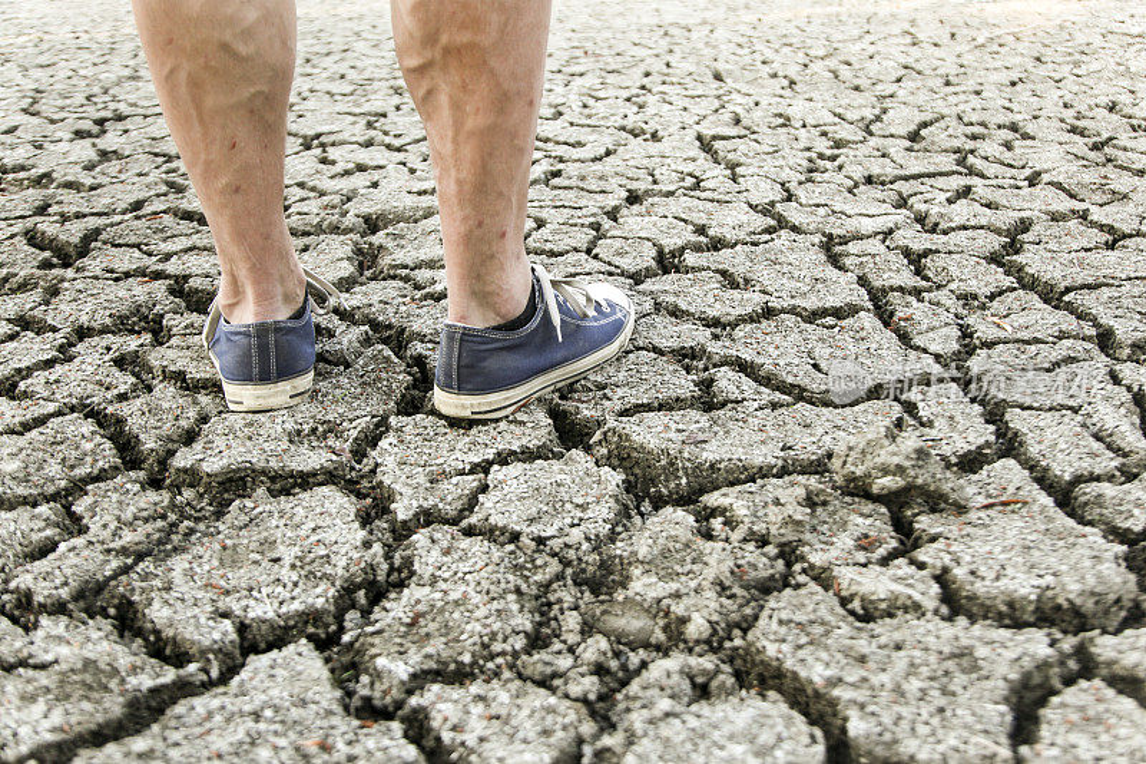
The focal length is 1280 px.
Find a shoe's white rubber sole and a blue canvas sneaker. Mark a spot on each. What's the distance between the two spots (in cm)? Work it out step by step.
Shoe's white rubber sole: at (527, 389), depth ≈ 107.6 cm
Blue canvas sneaker: at (532, 349), depth ≈ 106.6 cm
Gap in the image plane ≈ 3.4 cm
Depth gap = 107.6 - 106.6 = 1.0 cm
Straight-line distance = √(gap in the image plane² + depth gap²) = √(3.4² + 1.0²) = 3.5 cm
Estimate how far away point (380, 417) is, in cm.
107.3
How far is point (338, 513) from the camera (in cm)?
96.0
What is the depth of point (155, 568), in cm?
90.3
